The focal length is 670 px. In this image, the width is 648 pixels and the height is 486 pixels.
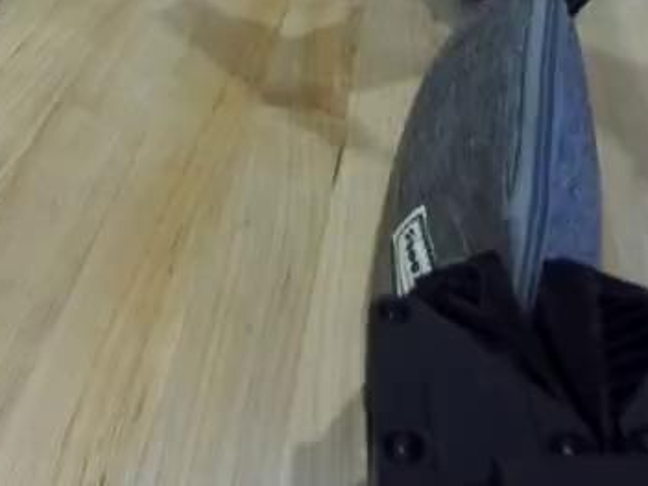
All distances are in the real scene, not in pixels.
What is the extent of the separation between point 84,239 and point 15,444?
85 millimetres

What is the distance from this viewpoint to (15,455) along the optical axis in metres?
0.223

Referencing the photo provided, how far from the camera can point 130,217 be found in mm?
288

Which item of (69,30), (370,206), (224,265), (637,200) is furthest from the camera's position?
(69,30)

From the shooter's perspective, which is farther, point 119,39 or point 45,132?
point 119,39

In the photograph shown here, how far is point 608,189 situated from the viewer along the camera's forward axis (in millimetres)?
336

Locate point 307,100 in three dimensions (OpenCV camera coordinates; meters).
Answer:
(-0.008, -0.074, 0.349)

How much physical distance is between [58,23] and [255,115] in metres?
0.124

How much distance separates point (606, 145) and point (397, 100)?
0.116 m

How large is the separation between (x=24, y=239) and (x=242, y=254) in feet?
0.283

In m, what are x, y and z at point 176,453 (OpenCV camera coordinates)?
(-0.049, 0.070, 0.229)

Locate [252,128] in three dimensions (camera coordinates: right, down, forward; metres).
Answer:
(-0.035, -0.056, 0.331)

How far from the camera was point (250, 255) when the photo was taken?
0.927ft

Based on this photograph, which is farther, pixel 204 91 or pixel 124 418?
pixel 204 91

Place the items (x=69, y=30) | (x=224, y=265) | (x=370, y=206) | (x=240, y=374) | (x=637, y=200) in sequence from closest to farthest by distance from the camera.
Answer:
(x=240, y=374) → (x=224, y=265) → (x=370, y=206) → (x=637, y=200) → (x=69, y=30)

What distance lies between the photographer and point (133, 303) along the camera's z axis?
0.263m

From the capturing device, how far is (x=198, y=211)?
29.4 centimetres

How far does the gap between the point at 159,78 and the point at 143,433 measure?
188 millimetres

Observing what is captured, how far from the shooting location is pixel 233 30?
0.379 m

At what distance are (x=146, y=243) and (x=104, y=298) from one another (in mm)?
30

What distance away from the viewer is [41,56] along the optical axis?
34.5 cm

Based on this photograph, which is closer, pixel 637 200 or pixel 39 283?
pixel 39 283

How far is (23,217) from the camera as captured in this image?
0.925ft
